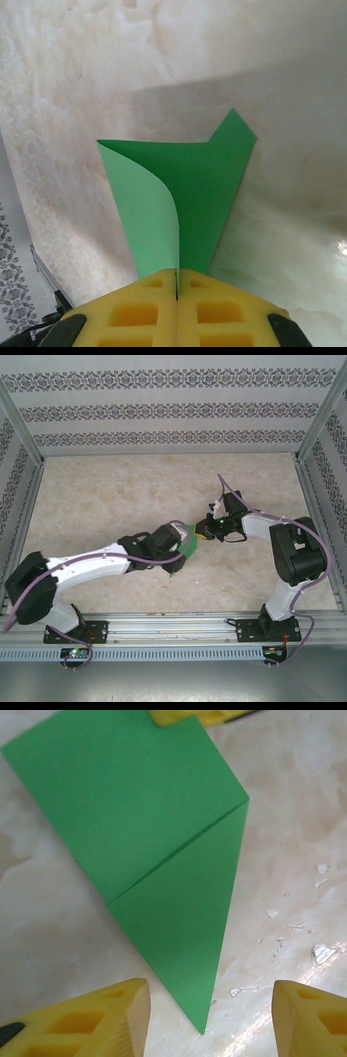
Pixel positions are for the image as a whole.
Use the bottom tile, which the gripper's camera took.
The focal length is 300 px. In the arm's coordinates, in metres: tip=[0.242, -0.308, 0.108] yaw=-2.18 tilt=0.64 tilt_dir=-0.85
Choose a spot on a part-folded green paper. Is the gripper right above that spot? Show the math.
Part-folded green paper: at (146, 816)
Spot straight below the gripper: (186, 967)
Offset right in the picture ≈ -0.025 m
Offset up in the picture ≈ 0.081 m
Picture right, in the arm's axes = (cos(yaw), sin(yaw)) = (cos(-2.18), sin(-2.18)) = (-0.572, -0.820)
Picture up, in the arm's axes = (-sin(yaw), cos(yaw)) = (0.820, -0.572)
Move = offset right × picture right + offset up × picture up = -0.025 × (-0.572, -0.820) + 0.081 × (0.820, -0.572) = (0.081, -0.026) m
New position = tip + move = (0.242, -0.308) + (0.081, -0.026) = (0.323, -0.334) m
Length of the move = √(0.081² + (-0.026)²) = 0.085 m
Lined up (within 0.02 m)? 0.085 ≥ 0.02, so no
